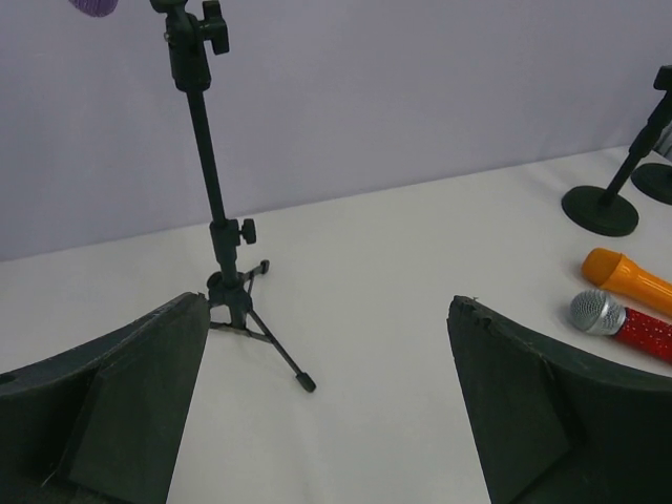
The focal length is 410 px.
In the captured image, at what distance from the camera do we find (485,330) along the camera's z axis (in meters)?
0.115

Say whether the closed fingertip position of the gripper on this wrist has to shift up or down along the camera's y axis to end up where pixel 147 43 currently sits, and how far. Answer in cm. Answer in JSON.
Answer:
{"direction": "up", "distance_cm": 22.4}

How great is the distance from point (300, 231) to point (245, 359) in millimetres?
205

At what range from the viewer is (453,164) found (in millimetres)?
669

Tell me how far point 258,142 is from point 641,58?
2.068 feet

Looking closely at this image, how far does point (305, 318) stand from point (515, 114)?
463 millimetres

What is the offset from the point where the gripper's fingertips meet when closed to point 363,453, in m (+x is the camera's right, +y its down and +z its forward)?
(0.028, 0.161, 0.221)

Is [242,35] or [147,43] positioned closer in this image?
[147,43]

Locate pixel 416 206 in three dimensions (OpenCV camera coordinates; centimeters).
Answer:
(12.0, -7.2, 62.5)

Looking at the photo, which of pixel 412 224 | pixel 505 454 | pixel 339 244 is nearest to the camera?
pixel 505 454

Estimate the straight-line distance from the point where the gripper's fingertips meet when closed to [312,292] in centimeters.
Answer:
34.9

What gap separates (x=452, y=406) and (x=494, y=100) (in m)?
0.446

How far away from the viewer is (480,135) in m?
0.647

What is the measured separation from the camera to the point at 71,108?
413 mm

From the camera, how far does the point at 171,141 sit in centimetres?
47.4

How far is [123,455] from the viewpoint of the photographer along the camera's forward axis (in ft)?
0.292

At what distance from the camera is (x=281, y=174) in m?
0.562

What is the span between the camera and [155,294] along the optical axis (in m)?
0.480

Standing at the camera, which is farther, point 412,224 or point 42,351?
point 412,224

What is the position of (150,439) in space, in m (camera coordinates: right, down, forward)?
(-0.047, 0.046, 0.102)

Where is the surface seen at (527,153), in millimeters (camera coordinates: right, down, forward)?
(333, -175, 715)

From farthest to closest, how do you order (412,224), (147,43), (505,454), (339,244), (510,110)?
(510,110)
(412,224)
(339,244)
(147,43)
(505,454)

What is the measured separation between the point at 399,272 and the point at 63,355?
45.9cm

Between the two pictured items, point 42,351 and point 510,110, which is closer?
point 42,351

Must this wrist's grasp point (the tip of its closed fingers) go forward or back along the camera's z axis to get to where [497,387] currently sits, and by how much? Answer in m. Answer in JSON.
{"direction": "back", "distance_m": 0.042}

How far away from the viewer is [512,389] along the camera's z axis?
98mm

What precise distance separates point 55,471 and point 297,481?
1.063 feet
